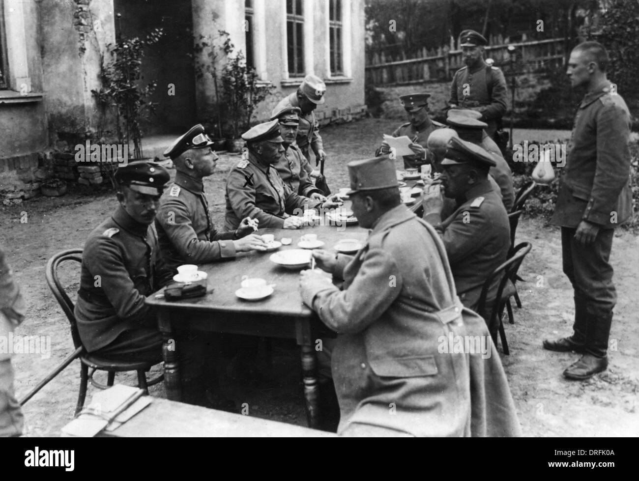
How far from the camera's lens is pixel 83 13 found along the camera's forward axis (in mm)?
8922

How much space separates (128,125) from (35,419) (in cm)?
670

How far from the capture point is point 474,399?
2.67 m

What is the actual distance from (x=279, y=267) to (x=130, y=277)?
85 centimetres

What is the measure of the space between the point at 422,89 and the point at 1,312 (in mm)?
19285

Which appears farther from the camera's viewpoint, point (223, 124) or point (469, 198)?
point (223, 124)

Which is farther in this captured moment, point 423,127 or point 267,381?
point 423,127

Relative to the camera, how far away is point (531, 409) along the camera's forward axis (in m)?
3.74

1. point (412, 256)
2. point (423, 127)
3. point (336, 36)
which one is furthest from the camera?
point (336, 36)

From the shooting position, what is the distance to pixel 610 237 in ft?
13.3

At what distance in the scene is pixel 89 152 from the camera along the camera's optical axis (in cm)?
938

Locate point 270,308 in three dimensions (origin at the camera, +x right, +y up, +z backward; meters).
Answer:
(-0.24, -0.33, -2.91)

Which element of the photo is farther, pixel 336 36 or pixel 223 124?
pixel 336 36

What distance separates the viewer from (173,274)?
389cm

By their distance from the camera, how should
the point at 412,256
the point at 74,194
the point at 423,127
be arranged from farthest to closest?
the point at 74,194, the point at 423,127, the point at 412,256

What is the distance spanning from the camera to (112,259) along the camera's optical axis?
128 inches

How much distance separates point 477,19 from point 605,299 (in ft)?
62.2

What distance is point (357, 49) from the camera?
17281 millimetres

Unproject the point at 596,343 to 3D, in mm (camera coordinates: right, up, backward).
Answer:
(1899, -708, -4148)

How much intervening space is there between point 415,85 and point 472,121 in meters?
16.6

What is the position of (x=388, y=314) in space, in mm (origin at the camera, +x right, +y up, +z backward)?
(291, -313, -2551)

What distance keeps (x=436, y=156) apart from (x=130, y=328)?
2.58 metres

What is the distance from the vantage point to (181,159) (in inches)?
159
